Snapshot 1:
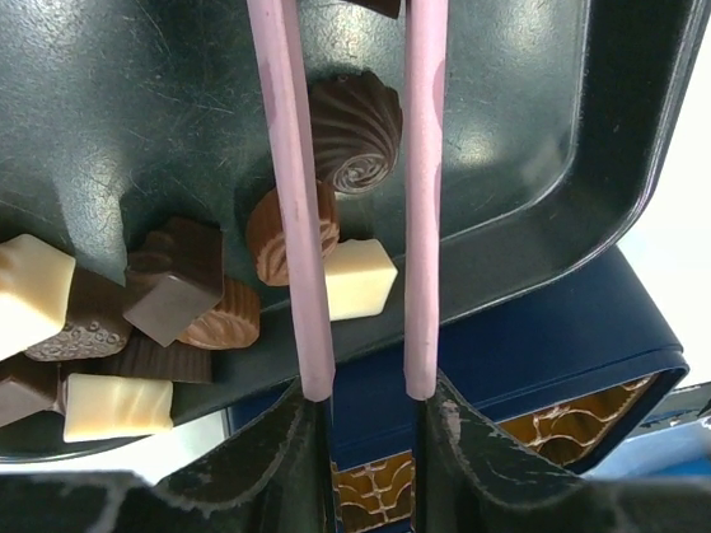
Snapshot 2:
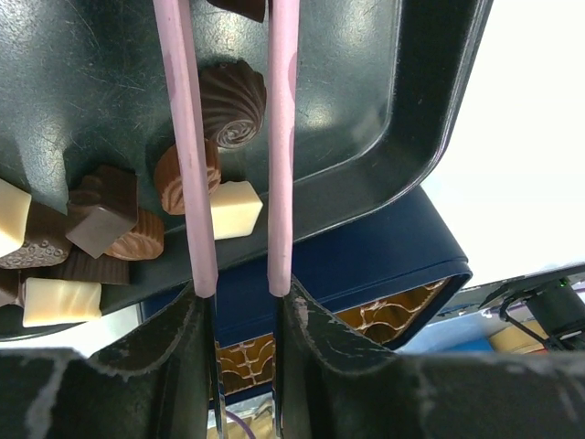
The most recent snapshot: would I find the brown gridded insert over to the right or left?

right

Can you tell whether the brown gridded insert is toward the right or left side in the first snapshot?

right

